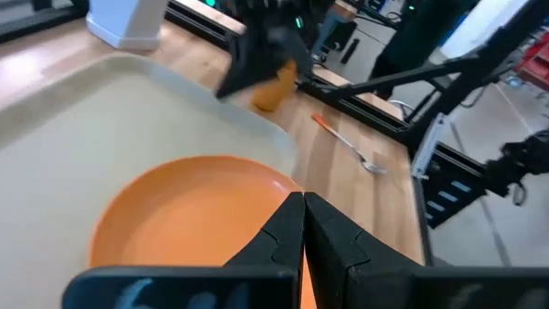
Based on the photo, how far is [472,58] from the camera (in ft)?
1.91

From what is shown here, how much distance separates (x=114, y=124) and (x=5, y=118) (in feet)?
0.38

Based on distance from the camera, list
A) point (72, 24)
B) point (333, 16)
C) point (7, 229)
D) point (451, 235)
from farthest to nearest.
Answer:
point (451, 235) > point (333, 16) > point (72, 24) > point (7, 229)

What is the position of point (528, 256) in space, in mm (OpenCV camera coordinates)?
(1968, 792, 2258)

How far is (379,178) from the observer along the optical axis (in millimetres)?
587

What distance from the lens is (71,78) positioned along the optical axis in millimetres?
425

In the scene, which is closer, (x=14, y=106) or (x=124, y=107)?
(x=14, y=106)

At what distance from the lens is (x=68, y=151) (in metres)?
0.37

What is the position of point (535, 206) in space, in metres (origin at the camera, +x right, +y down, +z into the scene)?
(2.594, 0.511, 2.892)

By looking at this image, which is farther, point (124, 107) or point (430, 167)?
point (430, 167)

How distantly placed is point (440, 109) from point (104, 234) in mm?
669

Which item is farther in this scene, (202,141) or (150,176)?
(202,141)

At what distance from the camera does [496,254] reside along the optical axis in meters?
2.13

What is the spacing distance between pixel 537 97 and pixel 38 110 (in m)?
6.40

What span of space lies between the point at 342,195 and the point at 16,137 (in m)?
0.46

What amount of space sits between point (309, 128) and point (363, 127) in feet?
0.54

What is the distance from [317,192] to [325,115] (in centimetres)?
23.8

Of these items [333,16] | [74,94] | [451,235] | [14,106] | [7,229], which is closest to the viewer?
[7,229]

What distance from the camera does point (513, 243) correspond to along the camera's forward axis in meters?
2.30

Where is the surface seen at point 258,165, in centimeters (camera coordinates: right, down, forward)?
(-2.3, 1.6, 43.3)

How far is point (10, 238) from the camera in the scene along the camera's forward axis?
0.28m

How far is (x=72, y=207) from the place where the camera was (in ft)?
1.06

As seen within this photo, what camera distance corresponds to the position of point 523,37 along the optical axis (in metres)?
0.54
